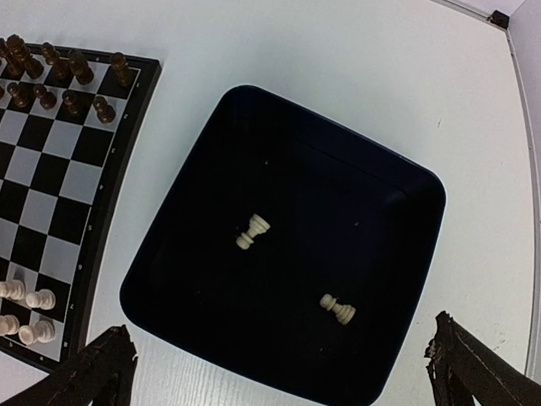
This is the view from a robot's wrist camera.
Q1. Which direction, right or left, would the cream-white pawn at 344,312 travel in this view if relocated to the gripper's other side?
a. left
b. right
A1. a

Q2. For the shortest reach from an image edge to the board at 47,168, should the arm enter from the left or right edge?
a. left
b. right
A2. a

